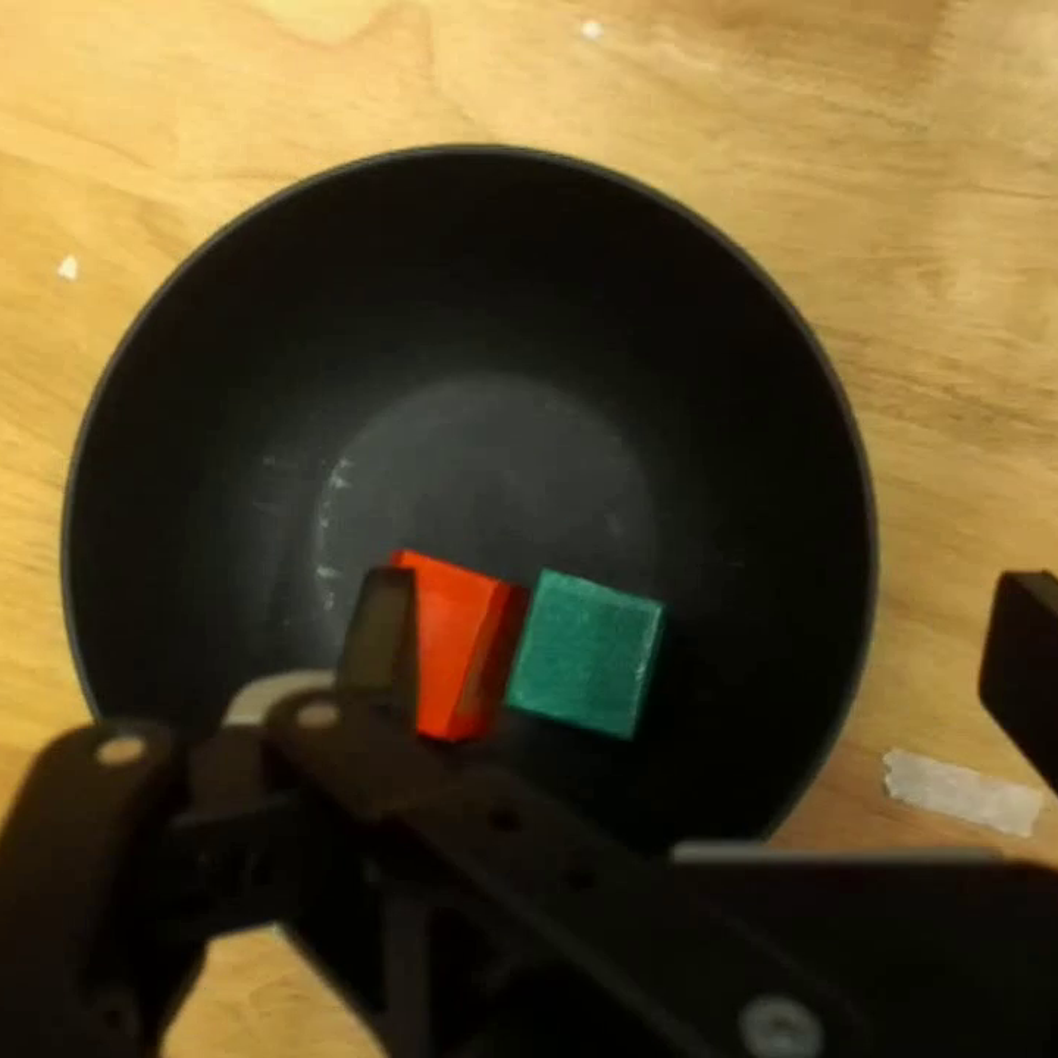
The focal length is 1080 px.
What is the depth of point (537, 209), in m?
0.241
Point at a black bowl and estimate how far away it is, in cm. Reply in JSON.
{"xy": [482, 279], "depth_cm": 26.5}
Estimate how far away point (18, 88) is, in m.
0.308
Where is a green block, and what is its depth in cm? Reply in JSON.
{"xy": [588, 653], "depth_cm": 26.1}
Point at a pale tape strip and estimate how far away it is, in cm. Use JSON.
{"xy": [961, 792], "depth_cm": 27.3}
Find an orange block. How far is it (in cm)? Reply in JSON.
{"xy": [460, 645], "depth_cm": 25.2}
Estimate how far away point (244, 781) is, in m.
0.112
